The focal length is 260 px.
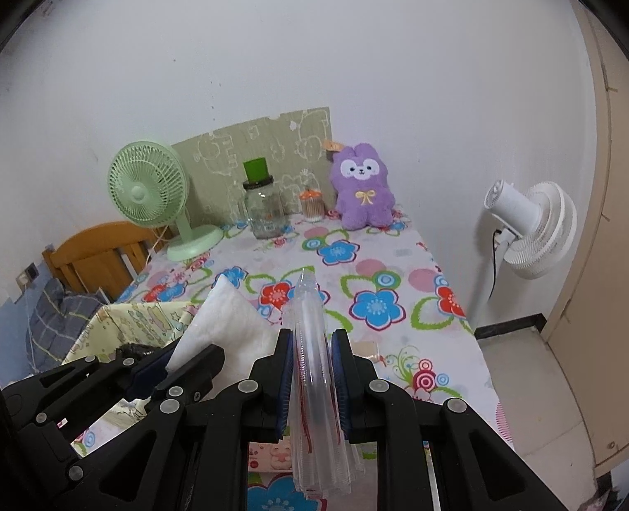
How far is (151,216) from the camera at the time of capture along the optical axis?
19.03 inches

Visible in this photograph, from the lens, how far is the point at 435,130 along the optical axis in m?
0.566

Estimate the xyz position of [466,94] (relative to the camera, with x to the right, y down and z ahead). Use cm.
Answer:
(41.0, -44.7, 49.8)

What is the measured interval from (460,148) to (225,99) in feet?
2.107

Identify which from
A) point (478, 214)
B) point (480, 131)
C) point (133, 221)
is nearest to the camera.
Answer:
point (133, 221)

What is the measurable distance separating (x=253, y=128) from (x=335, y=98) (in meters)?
0.222

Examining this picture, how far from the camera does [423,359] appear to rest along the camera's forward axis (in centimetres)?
26.1

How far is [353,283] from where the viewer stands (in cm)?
40.5

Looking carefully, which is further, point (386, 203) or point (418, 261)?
point (386, 203)

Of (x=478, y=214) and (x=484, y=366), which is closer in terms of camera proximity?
(x=484, y=366)

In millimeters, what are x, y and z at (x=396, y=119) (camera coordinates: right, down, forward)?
(208, -351, 564)

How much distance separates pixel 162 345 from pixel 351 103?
0.644 m

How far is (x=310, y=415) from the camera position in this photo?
0.306 feet

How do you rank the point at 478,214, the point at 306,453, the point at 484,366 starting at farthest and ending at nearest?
the point at 478,214, the point at 484,366, the point at 306,453

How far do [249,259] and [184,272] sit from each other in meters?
0.164

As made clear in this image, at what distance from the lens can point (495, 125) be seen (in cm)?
52.8

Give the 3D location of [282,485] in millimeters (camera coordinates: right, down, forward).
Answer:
(-29, 209, 161)

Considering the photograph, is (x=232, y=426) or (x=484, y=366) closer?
(x=232, y=426)

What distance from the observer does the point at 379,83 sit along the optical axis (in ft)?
1.698

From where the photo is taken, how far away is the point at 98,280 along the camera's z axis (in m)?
0.826

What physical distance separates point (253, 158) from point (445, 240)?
24.43 inches

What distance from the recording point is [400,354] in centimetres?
27.5

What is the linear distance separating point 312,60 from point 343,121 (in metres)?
0.185
